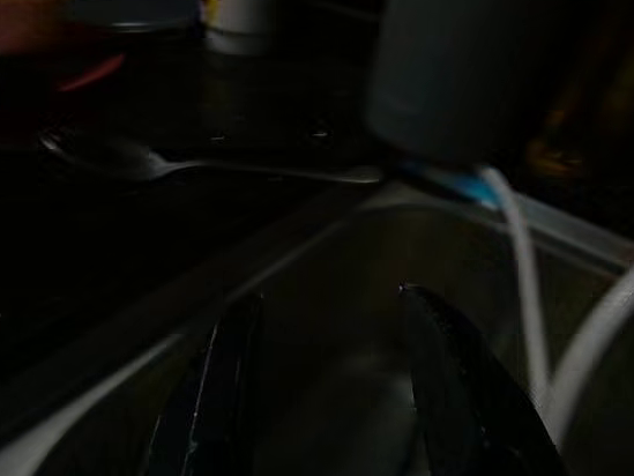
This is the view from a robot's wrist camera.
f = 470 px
Q: What's the distance to the point at (598, 111) from the camera position, in metres?
A: The camera is 0.323 m from the point at (598, 111).
Q: Can you tell how far the point at (599, 28) is from the camera, in metres?
A: That's 0.298 m.
Q: So is the point at (313, 266) further from the camera than 0.23 m, would you say?
A: yes
Q: Check whether the point at (575, 86) lies at a greater depth than the point at (133, 343).
A: yes
